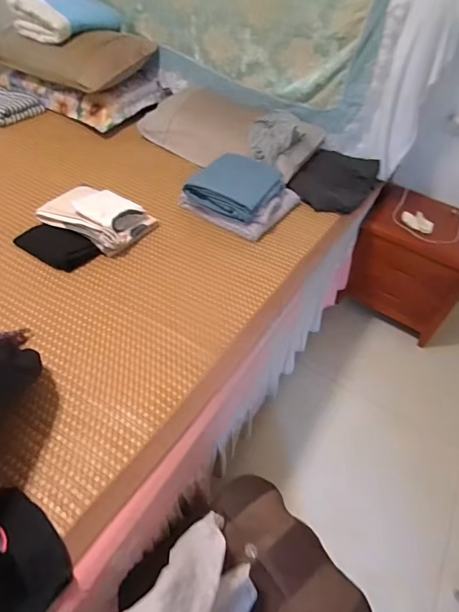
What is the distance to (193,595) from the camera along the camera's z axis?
51.9cm

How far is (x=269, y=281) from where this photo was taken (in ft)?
3.76

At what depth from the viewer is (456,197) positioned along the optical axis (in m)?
1.72

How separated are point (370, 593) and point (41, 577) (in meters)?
0.98

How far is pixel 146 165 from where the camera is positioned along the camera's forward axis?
1.57 metres

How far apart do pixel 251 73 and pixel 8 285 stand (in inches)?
50.56

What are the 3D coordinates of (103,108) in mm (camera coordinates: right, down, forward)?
(-533, -840, 1661)

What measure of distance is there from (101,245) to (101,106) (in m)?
0.90

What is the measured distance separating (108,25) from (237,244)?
4.346ft

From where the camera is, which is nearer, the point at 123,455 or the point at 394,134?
the point at 123,455

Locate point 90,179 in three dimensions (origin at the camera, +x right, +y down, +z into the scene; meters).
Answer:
(-0.537, -0.489, 1.508)

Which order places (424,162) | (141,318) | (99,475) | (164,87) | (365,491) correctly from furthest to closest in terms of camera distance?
(164,87) → (424,162) → (365,491) → (141,318) → (99,475)

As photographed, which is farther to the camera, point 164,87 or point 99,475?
point 164,87

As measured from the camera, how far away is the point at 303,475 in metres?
1.43

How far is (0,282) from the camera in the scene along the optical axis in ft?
3.52

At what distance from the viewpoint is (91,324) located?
99.5cm

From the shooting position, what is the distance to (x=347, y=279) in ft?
5.68

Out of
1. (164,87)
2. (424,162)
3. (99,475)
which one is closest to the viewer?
(99,475)

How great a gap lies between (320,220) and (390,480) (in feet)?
3.10

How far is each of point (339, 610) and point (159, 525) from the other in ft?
1.32

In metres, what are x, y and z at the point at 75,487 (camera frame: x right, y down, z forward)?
(-0.286, 0.336, 0.727)

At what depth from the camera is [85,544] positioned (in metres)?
0.67

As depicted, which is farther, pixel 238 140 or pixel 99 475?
pixel 238 140
